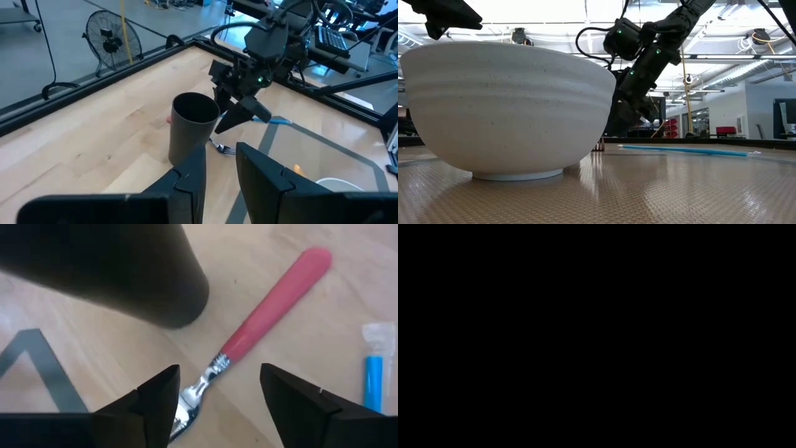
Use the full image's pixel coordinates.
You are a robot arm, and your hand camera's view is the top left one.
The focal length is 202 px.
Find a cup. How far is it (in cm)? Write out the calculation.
Location: (193, 127)
Edges: (171, 127), (211, 131)
Apparent span = √((211 − 171)² + (131 − 127)²) = 40 px
Physical span ≈ 6.4 cm
Distance from the camera = focal length × physical span ÷ apparent span = 202 × 6.4 ÷ 40 = 32.3 cm
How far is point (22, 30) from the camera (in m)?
2.333
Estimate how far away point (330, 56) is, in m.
0.931
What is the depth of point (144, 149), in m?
0.394
